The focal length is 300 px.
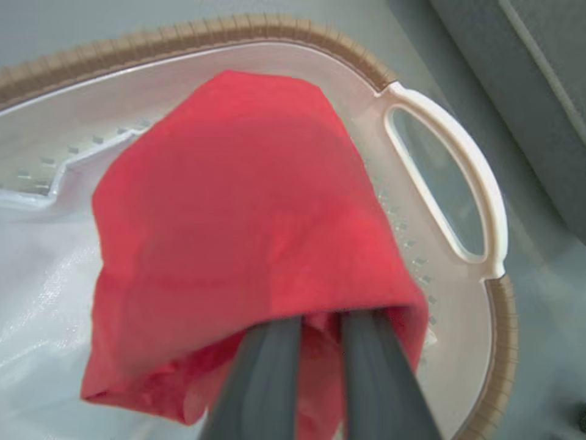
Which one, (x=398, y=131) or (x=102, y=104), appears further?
(x=398, y=131)

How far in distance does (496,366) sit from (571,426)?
33.9cm

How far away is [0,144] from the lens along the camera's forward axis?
0.12m

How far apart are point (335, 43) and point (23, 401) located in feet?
0.87

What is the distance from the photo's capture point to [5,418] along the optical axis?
6.51 inches

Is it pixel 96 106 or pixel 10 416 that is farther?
pixel 10 416

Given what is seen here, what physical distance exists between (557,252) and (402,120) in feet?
1.23

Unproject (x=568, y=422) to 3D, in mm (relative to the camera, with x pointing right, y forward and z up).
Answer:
(336, 330, -249)

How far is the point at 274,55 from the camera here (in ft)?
0.51

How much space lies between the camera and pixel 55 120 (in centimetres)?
12.9

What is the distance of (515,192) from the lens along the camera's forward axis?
37.4 centimetres

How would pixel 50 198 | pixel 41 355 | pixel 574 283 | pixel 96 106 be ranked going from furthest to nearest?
pixel 574 283
pixel 41 355
pixel 50 198
pixel 96 106

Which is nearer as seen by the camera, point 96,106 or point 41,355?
point 96,106

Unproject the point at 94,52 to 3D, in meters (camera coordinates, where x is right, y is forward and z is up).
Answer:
(-0.076, 0.114, 0.064)

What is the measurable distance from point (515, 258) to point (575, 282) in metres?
0.11

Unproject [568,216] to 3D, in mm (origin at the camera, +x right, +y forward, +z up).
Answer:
(314, 312, 3)

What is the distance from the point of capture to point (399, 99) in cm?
15.3

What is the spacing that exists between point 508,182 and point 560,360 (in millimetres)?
237

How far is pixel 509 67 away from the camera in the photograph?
10.68 inches

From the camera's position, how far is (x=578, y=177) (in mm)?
270

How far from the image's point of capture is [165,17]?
11.38 inches

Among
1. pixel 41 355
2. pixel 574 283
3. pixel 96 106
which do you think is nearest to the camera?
pixel 96 106

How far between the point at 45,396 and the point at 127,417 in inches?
1.92
